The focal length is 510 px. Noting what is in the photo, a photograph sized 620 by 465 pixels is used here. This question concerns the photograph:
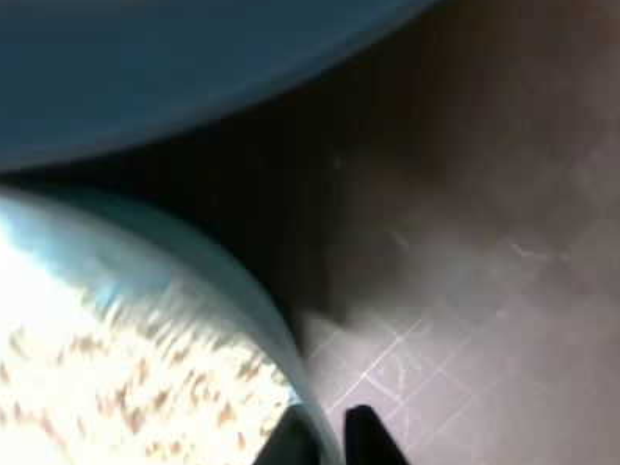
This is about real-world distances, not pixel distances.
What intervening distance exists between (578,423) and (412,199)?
71 millimetres

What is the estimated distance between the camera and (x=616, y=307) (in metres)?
0.11

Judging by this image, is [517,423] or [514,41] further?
[517,423]

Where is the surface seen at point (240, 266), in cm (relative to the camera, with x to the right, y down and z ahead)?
(-1.5, 0.7, 10.9)

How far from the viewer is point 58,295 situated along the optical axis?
0.10 metres

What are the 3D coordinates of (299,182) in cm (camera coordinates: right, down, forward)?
(-0.2, -1.0, 10.4)

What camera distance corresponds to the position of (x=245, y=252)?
0.11 m

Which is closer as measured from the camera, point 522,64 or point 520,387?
point 522,64

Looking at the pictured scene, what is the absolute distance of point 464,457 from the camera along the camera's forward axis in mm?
123

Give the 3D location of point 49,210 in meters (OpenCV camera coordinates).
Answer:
(-0.051, -0.004, 0.100)

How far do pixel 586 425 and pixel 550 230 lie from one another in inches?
2.05

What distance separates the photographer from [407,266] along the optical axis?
0.357 ft

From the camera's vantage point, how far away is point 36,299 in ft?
0.34

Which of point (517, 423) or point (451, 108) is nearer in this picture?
point (451, 108)

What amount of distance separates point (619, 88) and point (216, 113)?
0.256 ft

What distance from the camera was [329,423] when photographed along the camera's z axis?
0.12m

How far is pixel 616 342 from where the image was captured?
0.11 metres

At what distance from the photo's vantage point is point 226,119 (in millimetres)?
101

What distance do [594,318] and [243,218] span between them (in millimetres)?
81

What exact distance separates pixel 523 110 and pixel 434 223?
0.03m

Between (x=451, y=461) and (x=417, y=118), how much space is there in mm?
84
